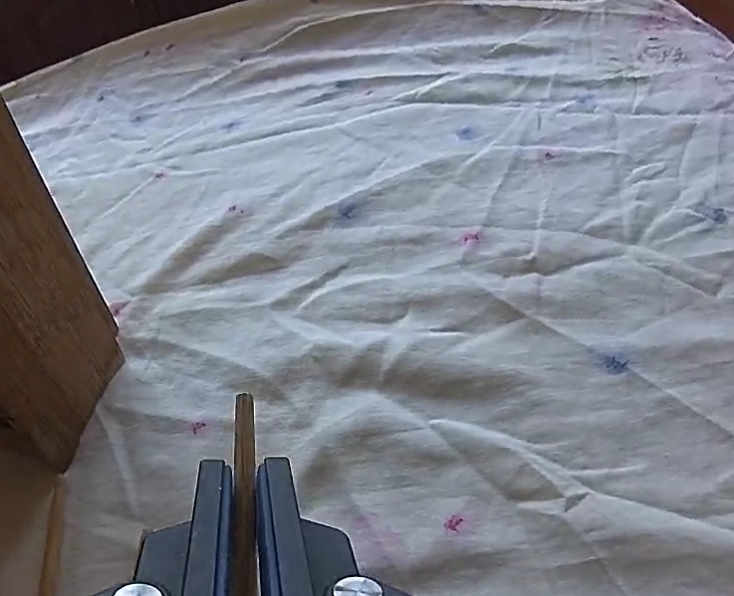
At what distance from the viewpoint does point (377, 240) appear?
263 millimetres

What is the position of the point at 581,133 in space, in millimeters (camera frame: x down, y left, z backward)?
(-83, -113, -297)

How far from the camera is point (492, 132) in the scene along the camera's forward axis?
12.12 inches

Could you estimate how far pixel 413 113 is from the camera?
33.3 cm

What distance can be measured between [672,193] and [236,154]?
0.23 metres

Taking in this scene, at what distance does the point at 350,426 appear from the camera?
0.658 feet

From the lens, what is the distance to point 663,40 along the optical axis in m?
0.36

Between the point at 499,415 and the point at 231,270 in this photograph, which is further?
the point at 231,270

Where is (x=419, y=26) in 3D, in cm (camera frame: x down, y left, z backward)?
(-18.9, -4.4, -40.3)

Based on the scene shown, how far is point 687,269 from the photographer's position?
22.5 centimetres

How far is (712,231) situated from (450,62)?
0.20m

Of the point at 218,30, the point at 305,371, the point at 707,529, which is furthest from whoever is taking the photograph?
the point at 218,30

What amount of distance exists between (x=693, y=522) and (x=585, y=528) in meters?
0.04

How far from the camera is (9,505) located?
0.19 metres

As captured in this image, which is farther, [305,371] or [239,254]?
[239,254]

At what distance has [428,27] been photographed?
40.1 cm

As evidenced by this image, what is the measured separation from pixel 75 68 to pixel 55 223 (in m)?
0.33
